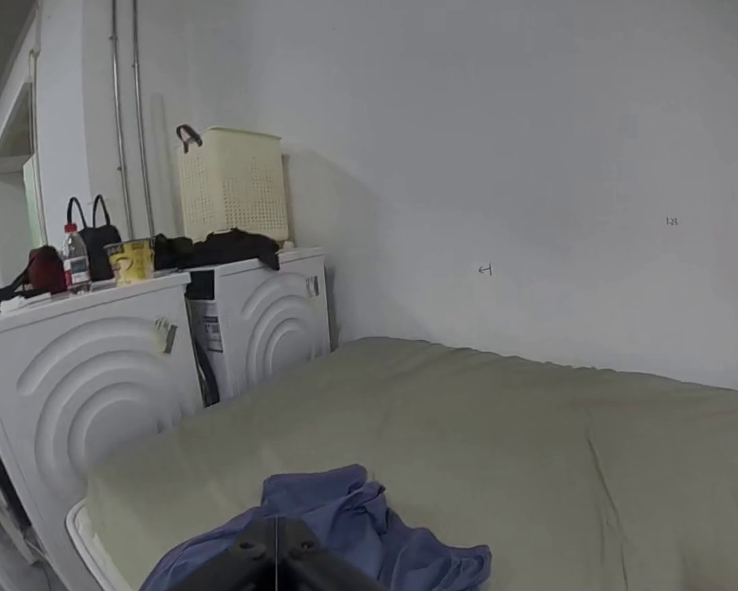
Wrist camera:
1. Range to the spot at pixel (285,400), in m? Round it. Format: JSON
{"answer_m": 0.89}
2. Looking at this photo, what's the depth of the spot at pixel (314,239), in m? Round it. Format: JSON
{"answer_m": 1.64}
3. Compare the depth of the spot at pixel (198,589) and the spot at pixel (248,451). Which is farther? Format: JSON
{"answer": "spot at pixel (248,451)"}
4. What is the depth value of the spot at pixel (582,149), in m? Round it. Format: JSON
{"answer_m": 1.08}
